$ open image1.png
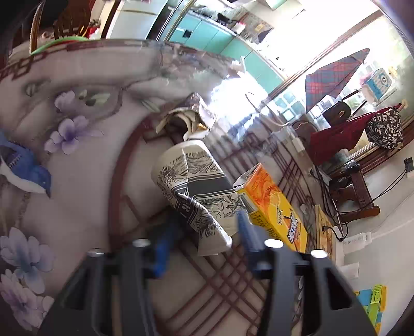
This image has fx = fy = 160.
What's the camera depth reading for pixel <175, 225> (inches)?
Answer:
around 3.9 inches
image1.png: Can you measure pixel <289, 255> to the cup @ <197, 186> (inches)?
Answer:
around 3.2 inches
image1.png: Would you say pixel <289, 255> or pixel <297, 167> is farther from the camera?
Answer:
pixel <297, 167>
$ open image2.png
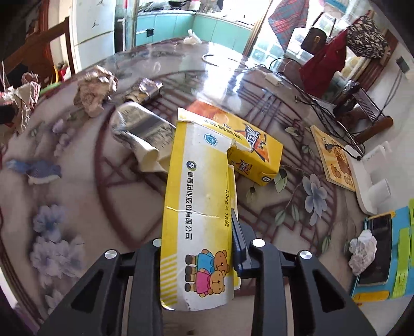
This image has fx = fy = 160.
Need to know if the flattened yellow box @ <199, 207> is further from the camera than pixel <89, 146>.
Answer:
no
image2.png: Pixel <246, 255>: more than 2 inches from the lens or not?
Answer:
yes
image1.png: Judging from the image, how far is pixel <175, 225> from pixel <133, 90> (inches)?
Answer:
around 6.8 inches
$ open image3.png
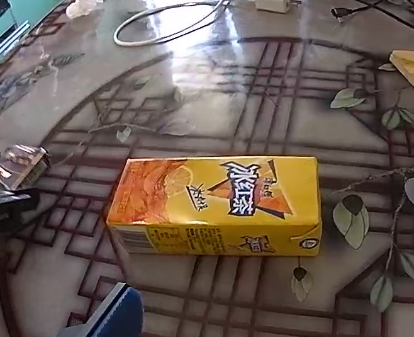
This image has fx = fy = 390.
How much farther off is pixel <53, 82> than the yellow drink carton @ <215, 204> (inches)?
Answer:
around 8.6 inches
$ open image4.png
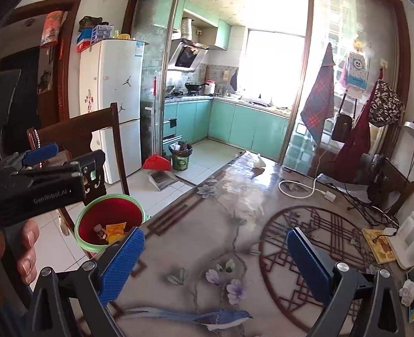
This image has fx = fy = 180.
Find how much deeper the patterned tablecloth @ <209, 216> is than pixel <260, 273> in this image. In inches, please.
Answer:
around 5.3 inches
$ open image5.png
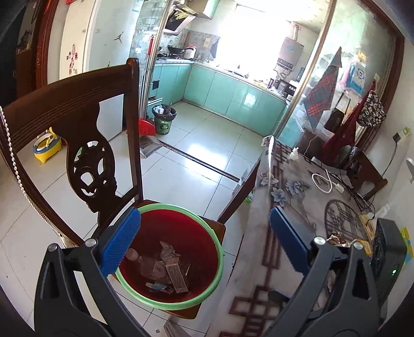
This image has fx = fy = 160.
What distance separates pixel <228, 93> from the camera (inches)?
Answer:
around 96.0 inches
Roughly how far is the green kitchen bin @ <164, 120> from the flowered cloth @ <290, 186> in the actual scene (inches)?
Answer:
around 58.5 inches
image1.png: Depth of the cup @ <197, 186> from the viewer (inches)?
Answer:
around 4.7 inches
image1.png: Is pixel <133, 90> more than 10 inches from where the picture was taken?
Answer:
no
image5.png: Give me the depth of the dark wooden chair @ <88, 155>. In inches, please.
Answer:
around 12.5 inches
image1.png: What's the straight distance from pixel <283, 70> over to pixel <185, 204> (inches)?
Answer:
around 117.5 inches
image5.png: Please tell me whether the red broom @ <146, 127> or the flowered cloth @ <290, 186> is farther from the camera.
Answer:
the red broom
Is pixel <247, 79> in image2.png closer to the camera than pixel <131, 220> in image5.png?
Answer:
no
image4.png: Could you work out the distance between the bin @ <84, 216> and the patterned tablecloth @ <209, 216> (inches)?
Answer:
around 16.7 inches
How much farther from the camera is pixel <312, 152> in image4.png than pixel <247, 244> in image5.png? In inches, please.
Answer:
31.7 inches
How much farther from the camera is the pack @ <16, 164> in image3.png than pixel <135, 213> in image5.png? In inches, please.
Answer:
8.4 inches
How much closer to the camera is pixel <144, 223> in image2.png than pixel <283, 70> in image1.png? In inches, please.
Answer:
76.3 inches
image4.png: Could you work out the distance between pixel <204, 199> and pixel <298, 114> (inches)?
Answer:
around 38.0 inches
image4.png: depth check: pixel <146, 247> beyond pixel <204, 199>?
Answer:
no
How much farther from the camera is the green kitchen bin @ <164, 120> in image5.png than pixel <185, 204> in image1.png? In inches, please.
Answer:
60.9 inches
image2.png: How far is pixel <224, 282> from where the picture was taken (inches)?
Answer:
around 2.8 inches
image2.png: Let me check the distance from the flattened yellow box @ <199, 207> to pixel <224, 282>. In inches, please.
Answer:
around 1.8 inches
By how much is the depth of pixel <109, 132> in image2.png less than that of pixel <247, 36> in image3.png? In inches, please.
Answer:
10.0 inches
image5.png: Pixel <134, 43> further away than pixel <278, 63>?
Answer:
no
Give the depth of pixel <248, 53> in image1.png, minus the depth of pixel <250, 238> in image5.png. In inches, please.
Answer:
64.4 inches
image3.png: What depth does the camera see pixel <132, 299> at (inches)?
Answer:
around 4.3 inches
